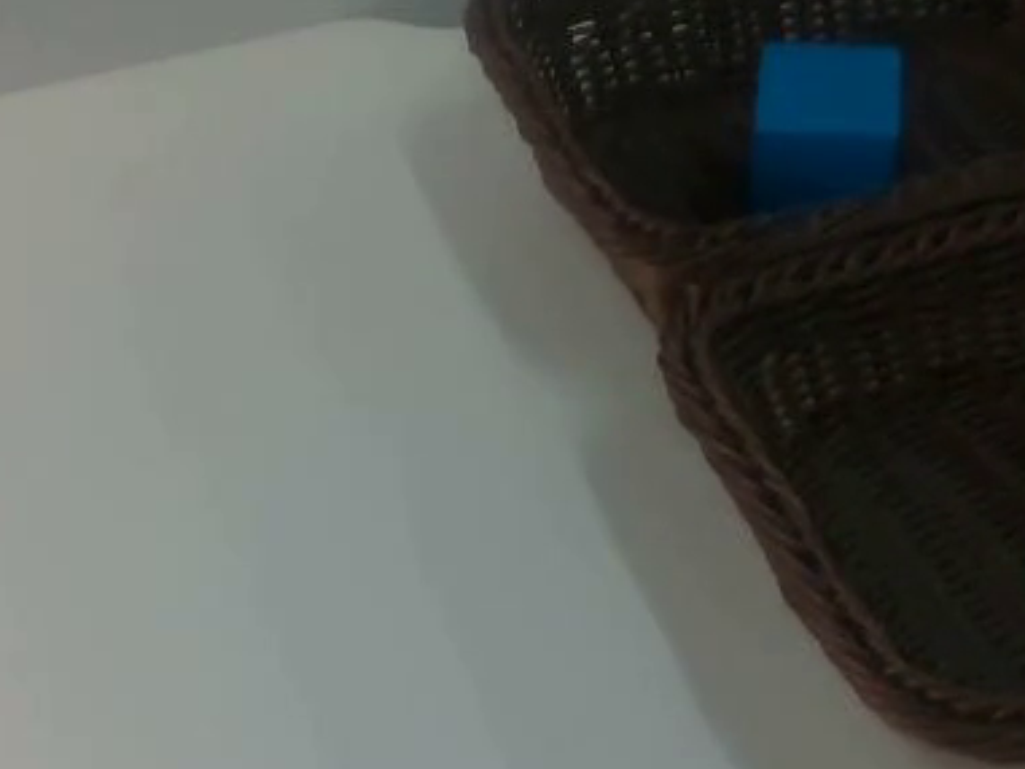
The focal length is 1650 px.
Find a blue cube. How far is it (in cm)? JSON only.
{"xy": [827, 130], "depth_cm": 56.5}
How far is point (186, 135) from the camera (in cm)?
70.1
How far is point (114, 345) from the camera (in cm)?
61.6
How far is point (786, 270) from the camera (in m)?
0.525
